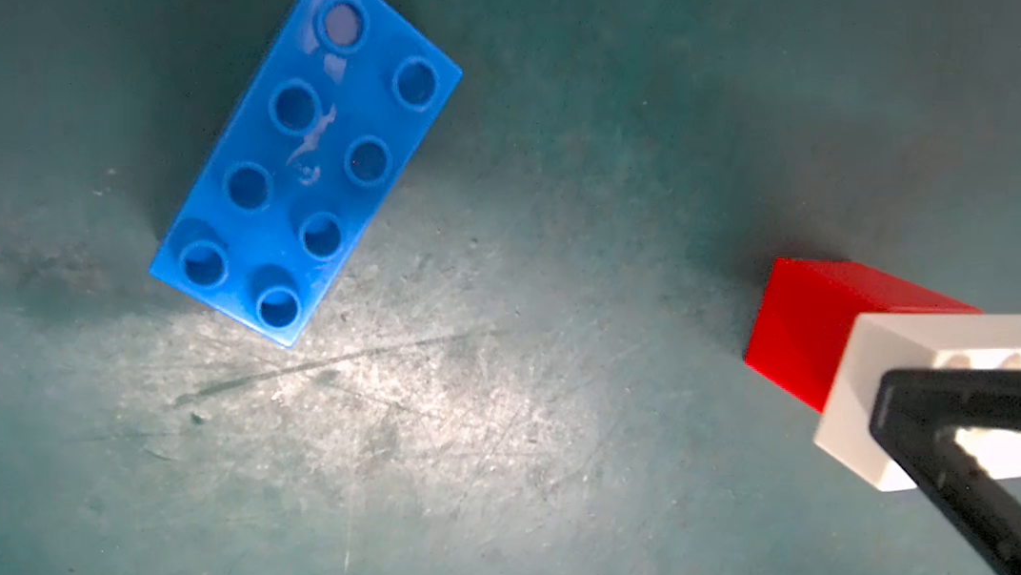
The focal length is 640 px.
If a wiper moved leftward across the whole photo, which would it pass later, the blue brick seen at (352,85) or the white building block seen at (892,338)?
(A) the white building block
(B) the blue brick
Answer: (B)
Relative to the blue brick seen at (352,85), is steering to the left a move toward or away from it?
(A) away from
(B) toward
Answer: (B)
